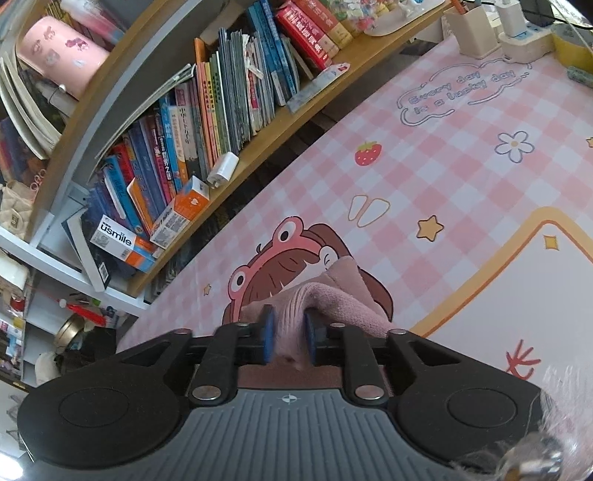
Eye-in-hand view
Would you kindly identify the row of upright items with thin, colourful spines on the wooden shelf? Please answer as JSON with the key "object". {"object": "books"}
Could you estimate how far pixel (151,89) is from the camera? ~49.2 centimeters
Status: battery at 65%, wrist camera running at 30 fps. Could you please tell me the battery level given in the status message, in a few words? 65% battery
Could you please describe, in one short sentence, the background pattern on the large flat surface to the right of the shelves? It has a pink and white checkered pattern.
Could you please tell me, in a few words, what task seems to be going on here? Picking up or handling a pink cloth
